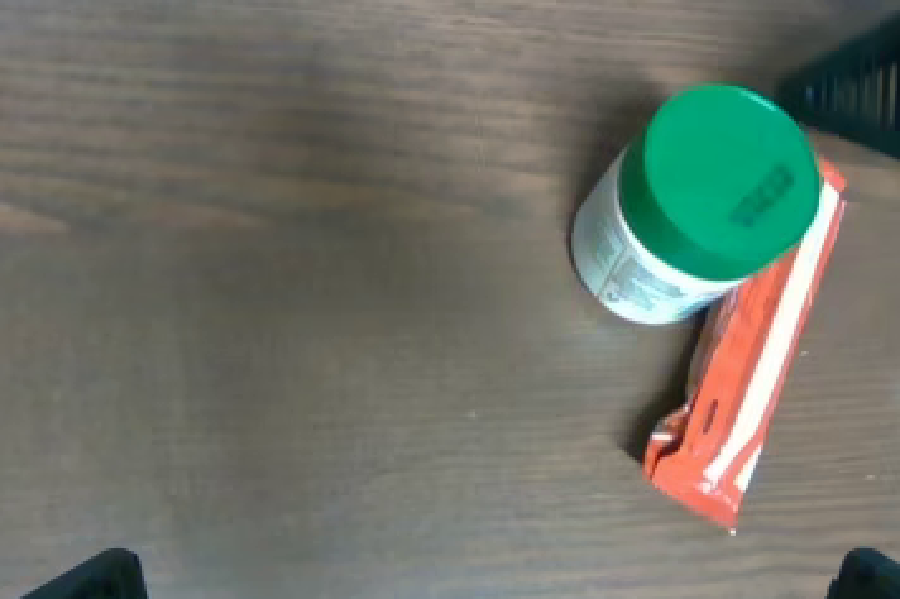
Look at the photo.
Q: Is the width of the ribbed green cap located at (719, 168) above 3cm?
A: Yes
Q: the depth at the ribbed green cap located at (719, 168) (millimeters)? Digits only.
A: 275
